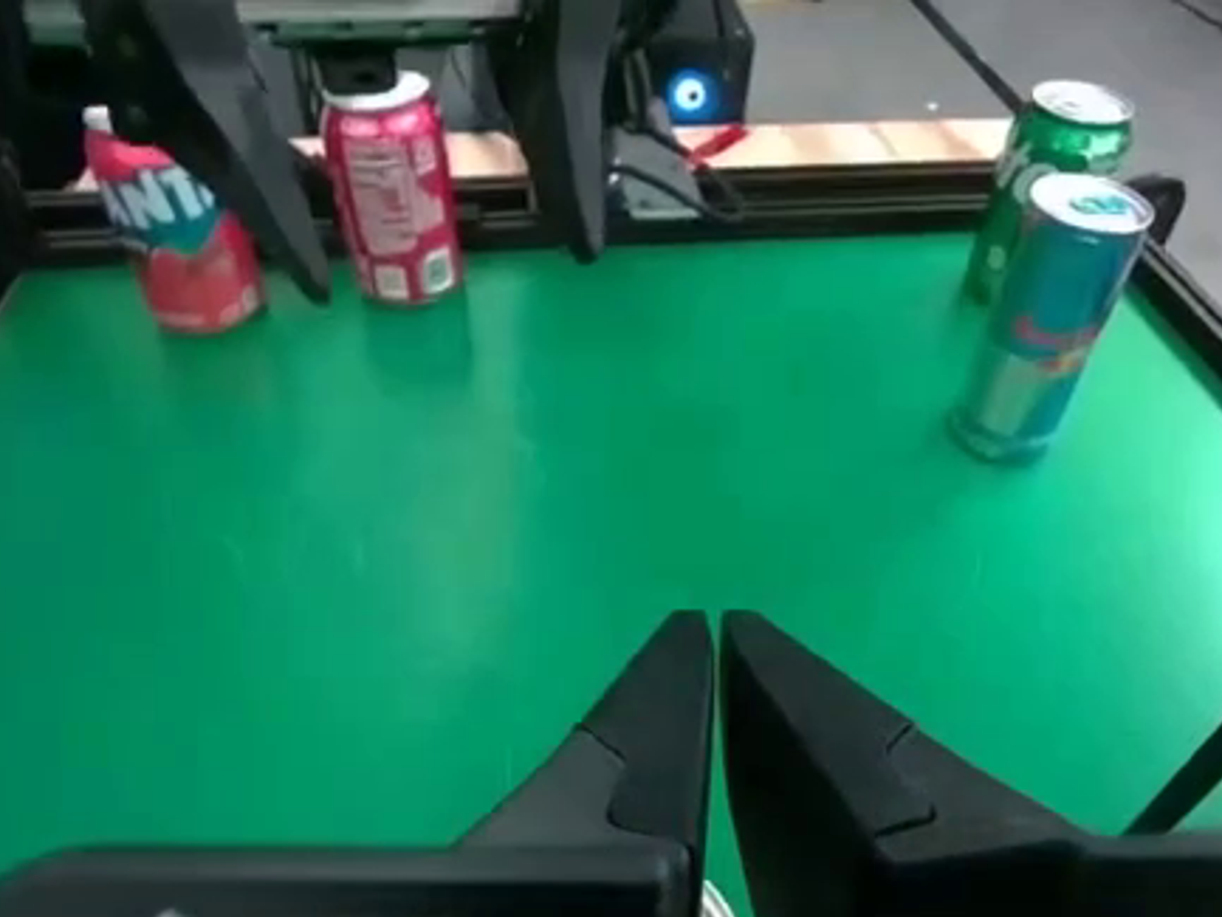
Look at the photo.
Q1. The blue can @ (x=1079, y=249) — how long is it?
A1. Around 0.138 metres, longest side.

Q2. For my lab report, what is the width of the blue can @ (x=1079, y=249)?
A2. About 0.046 metres across.

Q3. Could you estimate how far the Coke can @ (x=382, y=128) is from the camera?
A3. Close to 0.477 metres.

